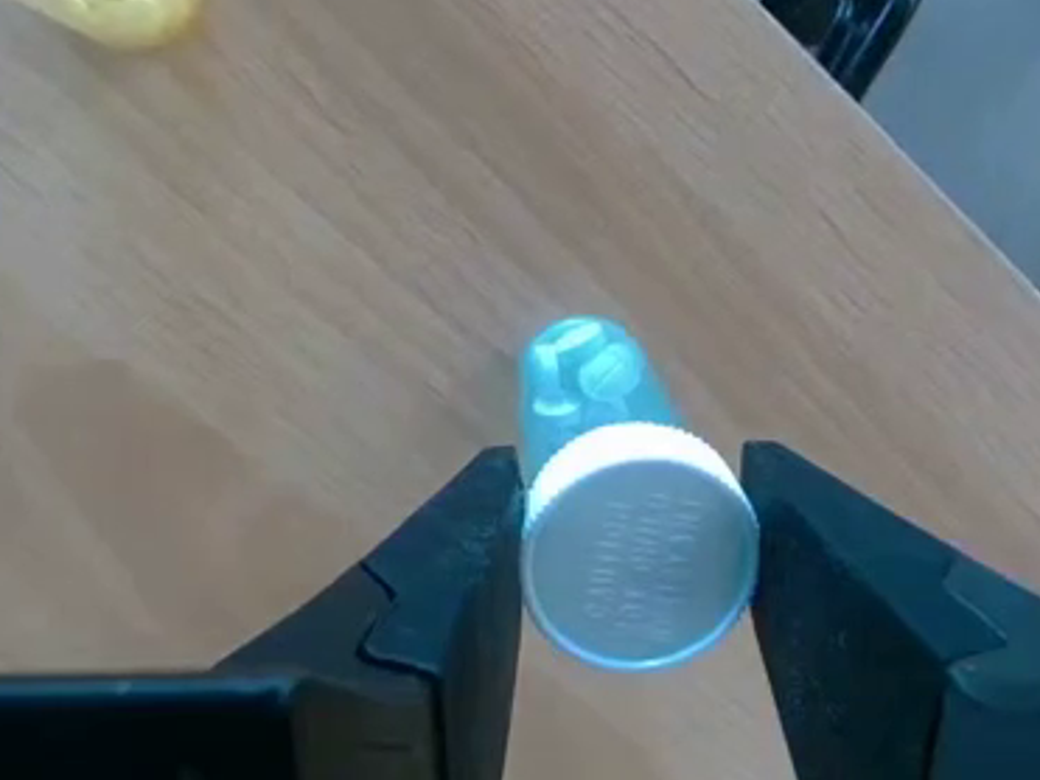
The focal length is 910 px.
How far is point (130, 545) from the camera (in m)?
0.153
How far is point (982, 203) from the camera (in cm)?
121.7
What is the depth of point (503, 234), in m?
0.163
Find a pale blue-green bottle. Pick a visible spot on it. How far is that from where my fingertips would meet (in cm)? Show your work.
Where the fingertips would meet: at (643, 482), depth ≈ 10.9 cm
Pale blue-green bottle: at (604, 481), depth ≈ 9.2 cm
Forward = object depth - fingertip depth = 9.2 - 10.9 = -1.7 cm
Right of the fingertips ≈ -0.6 cm
Down from the fingertips ≈ -0.3 cm
Straight-line distance = √(forward² + right² + down²) = √((-1.7)² + (-0.6)² + (-0.3)²) = 1.8 cm
